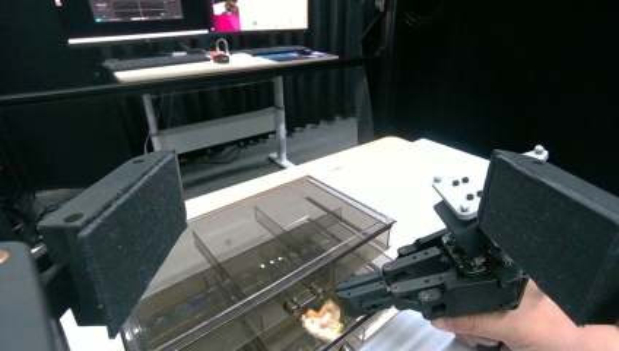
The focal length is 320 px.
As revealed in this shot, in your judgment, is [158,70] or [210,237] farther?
[158,70]

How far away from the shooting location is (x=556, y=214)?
0.229ft

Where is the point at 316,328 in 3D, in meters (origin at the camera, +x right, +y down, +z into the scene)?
(0.005, 0.128, 0.266)

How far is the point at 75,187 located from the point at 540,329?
218.9cm

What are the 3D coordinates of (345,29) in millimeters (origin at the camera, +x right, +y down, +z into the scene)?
(330, -1353, 2937)

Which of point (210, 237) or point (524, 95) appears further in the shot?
point (524, 95)

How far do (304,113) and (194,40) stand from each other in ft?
4.275

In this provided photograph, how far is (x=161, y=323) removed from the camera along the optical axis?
212mm

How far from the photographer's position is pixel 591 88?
0.861 metres

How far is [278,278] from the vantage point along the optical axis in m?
0.249

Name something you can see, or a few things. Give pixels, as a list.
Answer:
- monitors (197, 13)

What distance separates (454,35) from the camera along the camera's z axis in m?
1.270

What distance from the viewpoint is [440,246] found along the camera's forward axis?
26.8 centimetres

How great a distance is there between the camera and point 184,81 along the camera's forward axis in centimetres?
110.4

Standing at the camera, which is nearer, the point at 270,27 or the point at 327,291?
the point at 327,291

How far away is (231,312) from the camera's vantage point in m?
0.214

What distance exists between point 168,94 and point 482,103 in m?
1.818

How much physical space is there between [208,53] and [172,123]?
2.283ft
